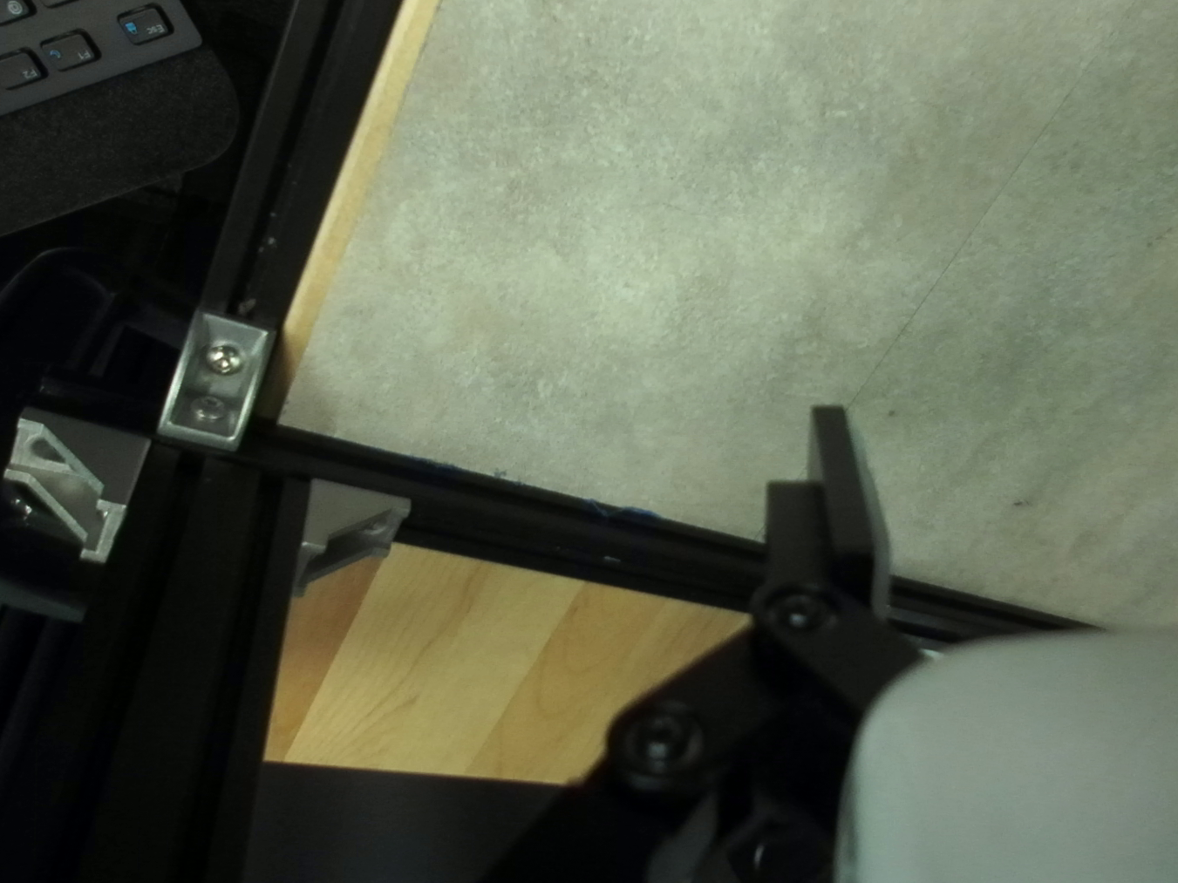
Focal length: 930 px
Q1. I'd like to know which is nearer the camera: the keyboard at (32, 30) or the metal bracket at (219, 380).
A1. metal bracket

Q2. Measure the metal bracket at (219, 380) for me, longest side. (Unit: m) Number only.
A2. 0.034

Q3. Find the distance between the metal bracket at (219, 380) and the keyboard at (32, 30). (Unit: m) Number only.
A3. 0.190

